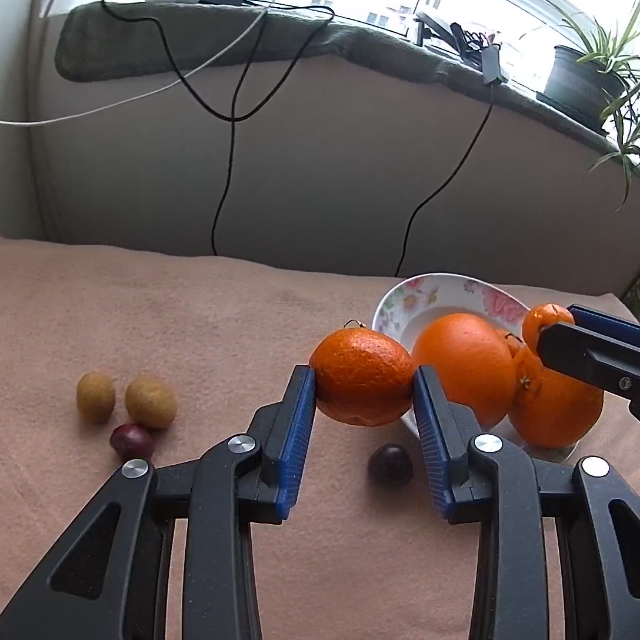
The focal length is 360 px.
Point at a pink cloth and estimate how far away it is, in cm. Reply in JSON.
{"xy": [77, 315], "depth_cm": 18.8}
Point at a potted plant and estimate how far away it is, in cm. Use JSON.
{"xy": [583, 79], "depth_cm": 42.9}
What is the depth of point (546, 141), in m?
0.422
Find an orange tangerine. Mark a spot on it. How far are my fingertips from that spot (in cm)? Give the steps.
Where the fingertips would meet: pixel (364, 376), depth ≈ 13.1 cm
Orange tangerine: pixel (362, 374), depth ≈ 11.3 cm
Ahead = object depth - fingertip depth = 11.3 - 13.1 = -1.8 cm
Right of the fingertips ≈ -0.1 cm
Down from the fingertips ≈ -0.5 cm
Distance = √(ahead² + right² + down²) = √((-1.8)² + (-0.1)² + (-0.5)²) = 1.9 cm
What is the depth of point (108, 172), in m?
0.322
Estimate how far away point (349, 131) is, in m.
0.363
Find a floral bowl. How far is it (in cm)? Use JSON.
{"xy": [406, 296], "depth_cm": 26.9}
